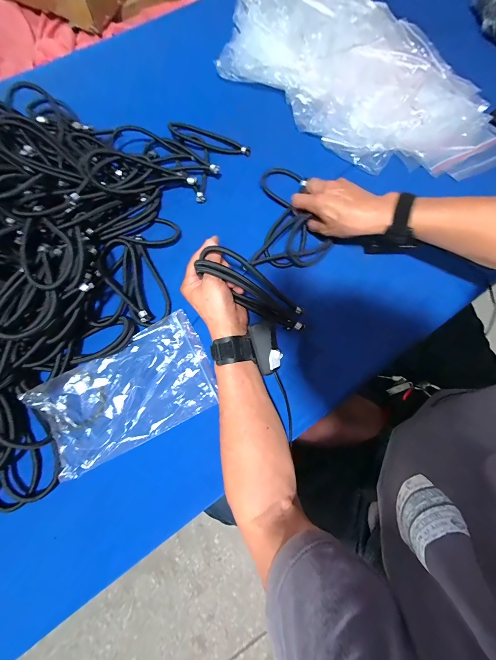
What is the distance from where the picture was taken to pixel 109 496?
968mm

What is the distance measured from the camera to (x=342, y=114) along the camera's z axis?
1.695ft

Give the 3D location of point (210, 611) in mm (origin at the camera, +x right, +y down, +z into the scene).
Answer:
(-130, 986, 908)

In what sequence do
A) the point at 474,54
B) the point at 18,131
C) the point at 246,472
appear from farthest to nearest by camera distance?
1. the point at 474,54
2. the point at 18,131
3. the point at 246,472

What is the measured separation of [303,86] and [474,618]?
2.571 ft

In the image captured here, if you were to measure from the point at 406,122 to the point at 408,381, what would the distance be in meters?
0.49

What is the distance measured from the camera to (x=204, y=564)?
3.018 feet

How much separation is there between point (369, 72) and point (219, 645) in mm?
1640

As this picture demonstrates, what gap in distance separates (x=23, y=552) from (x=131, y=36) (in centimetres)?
129.9

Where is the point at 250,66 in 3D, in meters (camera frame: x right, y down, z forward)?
(0.006, -0.573, 0.564)

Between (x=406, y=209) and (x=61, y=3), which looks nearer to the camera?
(x=406, y=209)

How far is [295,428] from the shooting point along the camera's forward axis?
0.36m

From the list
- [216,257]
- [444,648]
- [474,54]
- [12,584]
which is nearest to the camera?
[444,648]

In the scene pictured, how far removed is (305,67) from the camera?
52.9 centimetres

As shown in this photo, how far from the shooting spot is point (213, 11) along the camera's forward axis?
57.9cm

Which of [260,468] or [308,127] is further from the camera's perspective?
[308,127]

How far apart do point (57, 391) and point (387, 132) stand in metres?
0.73

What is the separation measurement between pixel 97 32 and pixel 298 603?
68.23 inches

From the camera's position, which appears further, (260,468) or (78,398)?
(78,398)

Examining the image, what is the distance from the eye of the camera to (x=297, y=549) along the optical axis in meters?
0.23

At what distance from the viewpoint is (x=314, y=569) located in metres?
0.21

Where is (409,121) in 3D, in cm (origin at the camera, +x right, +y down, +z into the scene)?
(30.5, -39.6, 49.1)

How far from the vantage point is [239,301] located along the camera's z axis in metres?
0.39
